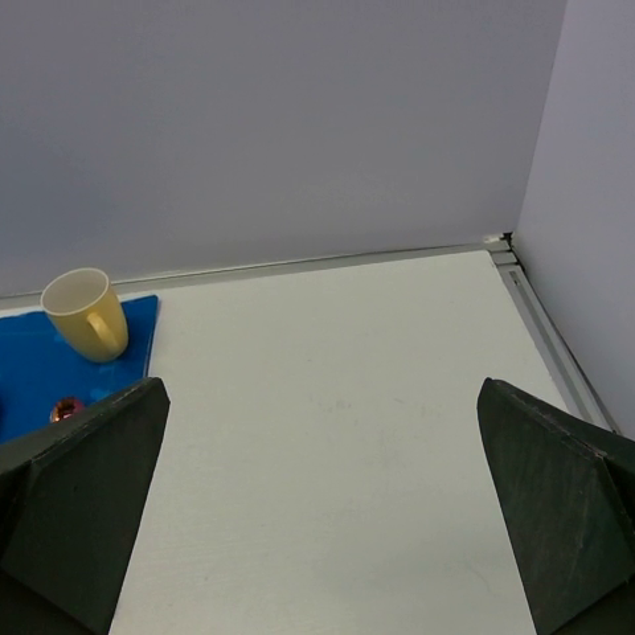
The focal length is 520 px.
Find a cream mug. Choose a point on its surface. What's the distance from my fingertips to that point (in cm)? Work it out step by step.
Where the fingertips would meet: at (318, 388), depth ~ 14.9 cm
Cream mug: at (80, 300), depth ~ 63.1 cm
Forward = object depth - fingertip depth = 63.1 - 14.9 = 48.2 cm
Right of the fingertips ~ -28.9 cm
Down from the fingertips ~ -3.8 cm
Straight-line distance = sqrt(forward**2 + right**2 + down**2) = sqrt(48.2**2 + (-28.9)**2 + (-3.8)**2) = 56.3 cm
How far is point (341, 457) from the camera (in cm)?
54.0
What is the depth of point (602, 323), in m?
0.581
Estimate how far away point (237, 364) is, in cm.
64.0
